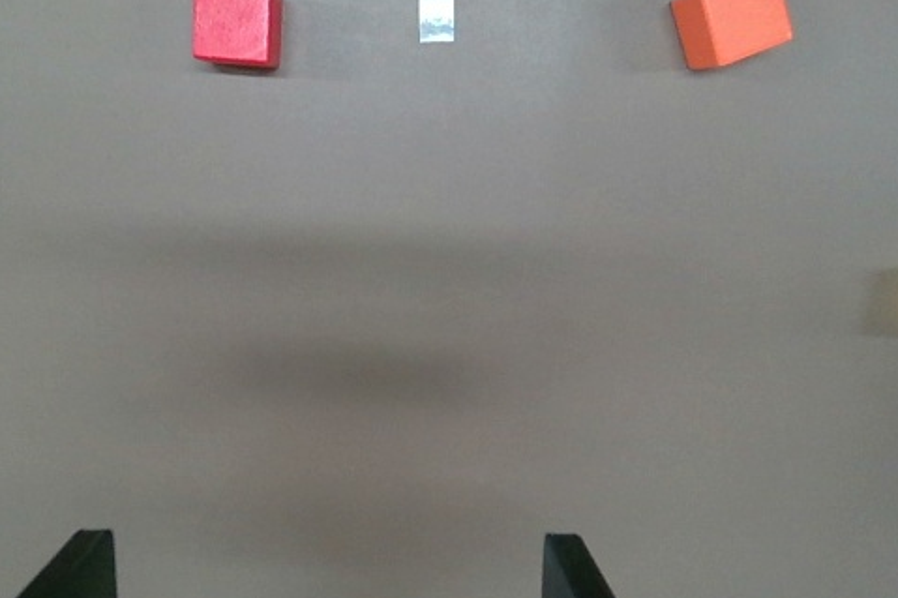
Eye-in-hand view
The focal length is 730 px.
In image terms, to be aligned with the gripper, the red block seen at (235, 14) must travel to the right.
Decreasing the gripper's distance from the cube seen at (732, 21) requires a lateral move to the right.
